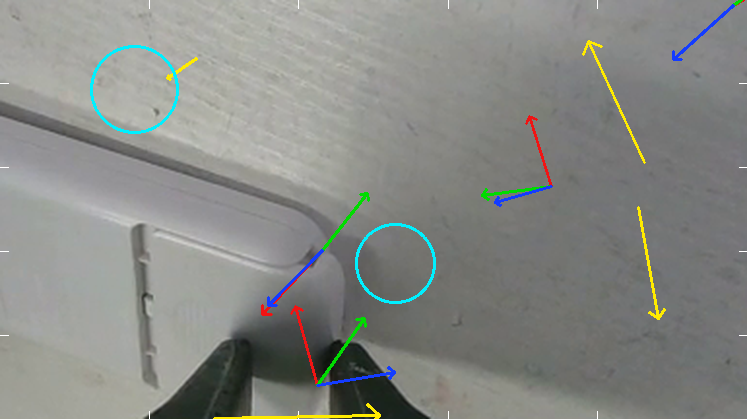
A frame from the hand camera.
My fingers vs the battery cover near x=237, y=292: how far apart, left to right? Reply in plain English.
Something like 9 millimeters left.

